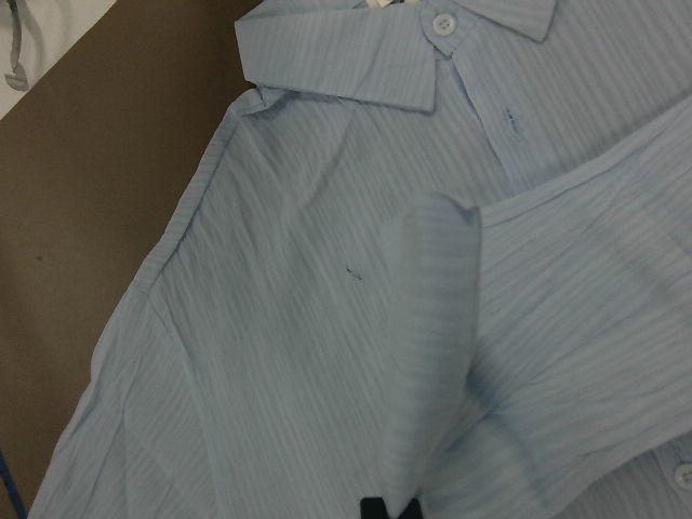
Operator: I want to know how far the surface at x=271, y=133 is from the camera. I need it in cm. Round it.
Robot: Around 31 cm.
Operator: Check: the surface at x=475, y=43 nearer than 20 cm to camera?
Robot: no
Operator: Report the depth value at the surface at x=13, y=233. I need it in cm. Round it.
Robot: It's about 39 cm away.
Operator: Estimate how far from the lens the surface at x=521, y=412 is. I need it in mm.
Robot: 218 mm from the camera.
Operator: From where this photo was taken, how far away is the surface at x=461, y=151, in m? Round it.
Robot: I'd say 0.27 m.
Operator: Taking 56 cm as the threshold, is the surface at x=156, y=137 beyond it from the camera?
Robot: no
